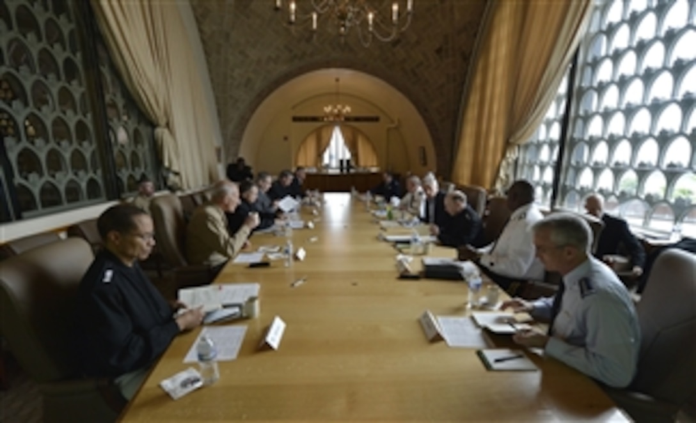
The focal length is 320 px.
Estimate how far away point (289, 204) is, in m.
4.760
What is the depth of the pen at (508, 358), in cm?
118.8
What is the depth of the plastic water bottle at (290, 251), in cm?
238.1
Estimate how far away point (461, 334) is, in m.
1.384
